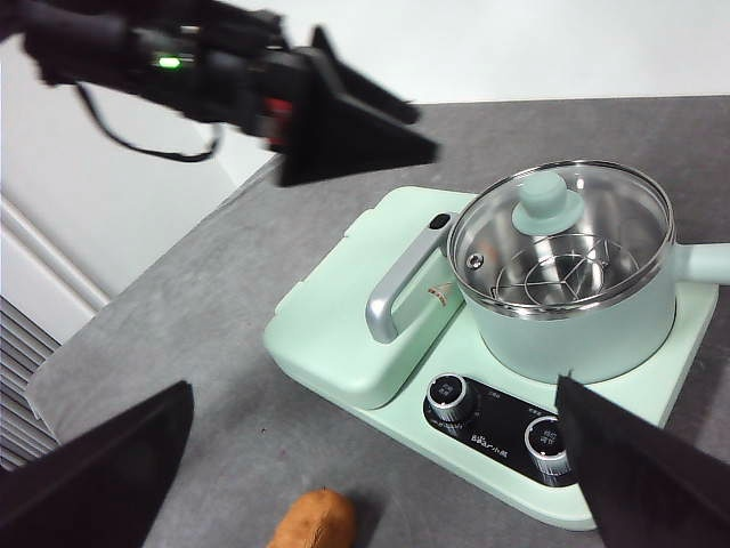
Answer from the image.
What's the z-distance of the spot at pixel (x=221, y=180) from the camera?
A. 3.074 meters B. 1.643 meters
B
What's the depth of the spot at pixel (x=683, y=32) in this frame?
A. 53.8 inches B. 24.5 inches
B
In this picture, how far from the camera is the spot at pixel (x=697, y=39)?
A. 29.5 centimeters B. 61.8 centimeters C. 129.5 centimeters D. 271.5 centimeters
B
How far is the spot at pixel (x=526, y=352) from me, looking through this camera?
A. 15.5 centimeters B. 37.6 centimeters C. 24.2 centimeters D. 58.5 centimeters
B
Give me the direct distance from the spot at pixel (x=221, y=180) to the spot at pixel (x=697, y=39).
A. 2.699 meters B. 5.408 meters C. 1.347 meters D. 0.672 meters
C
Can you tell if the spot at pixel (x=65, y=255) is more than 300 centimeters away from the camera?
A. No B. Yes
A
